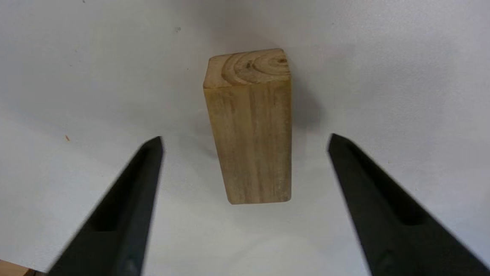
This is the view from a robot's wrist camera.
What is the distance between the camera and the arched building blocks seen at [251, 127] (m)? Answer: around 0.100 m
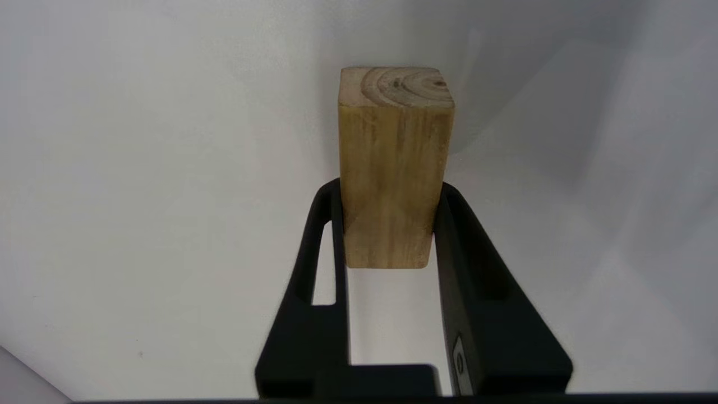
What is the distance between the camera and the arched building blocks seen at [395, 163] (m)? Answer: around 0.094 m
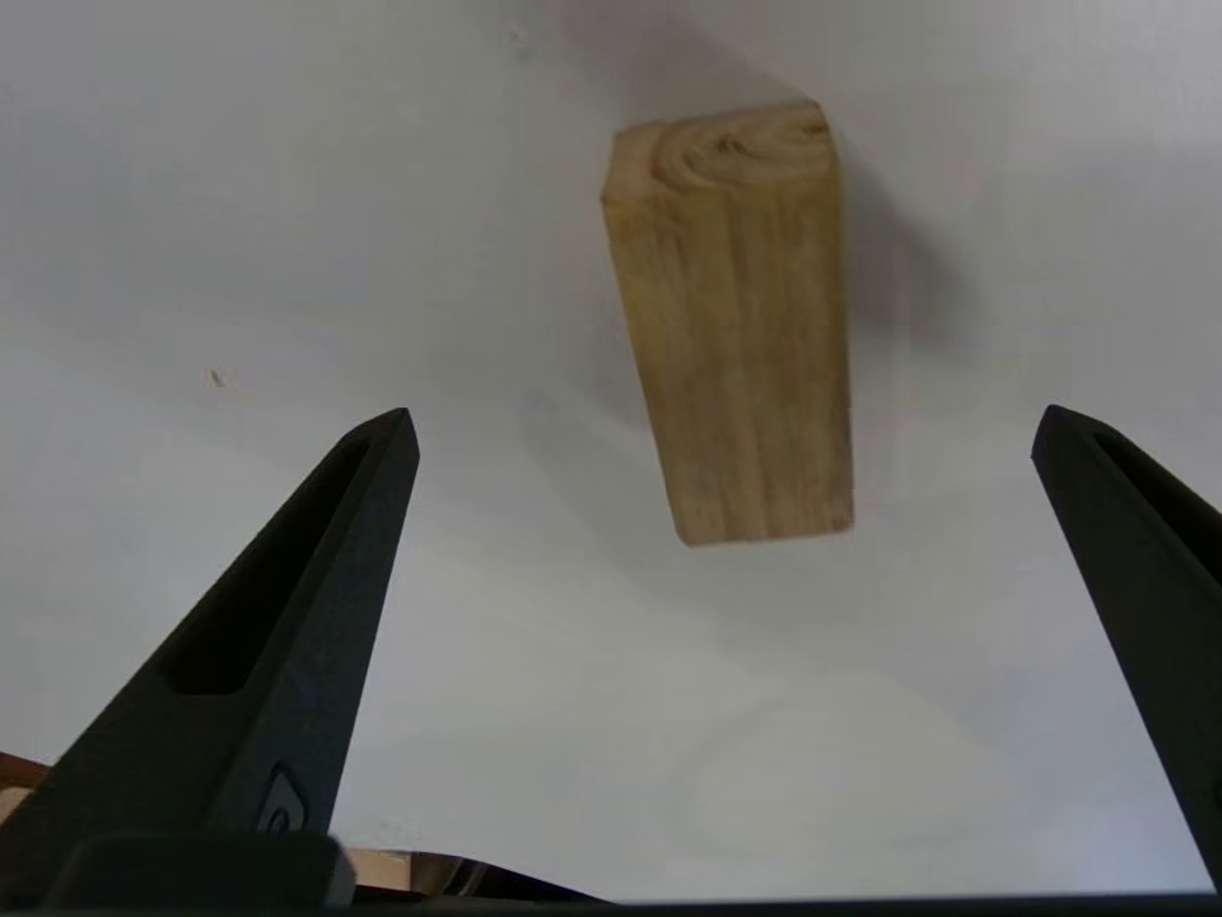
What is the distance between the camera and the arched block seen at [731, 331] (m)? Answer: around 0.109 m
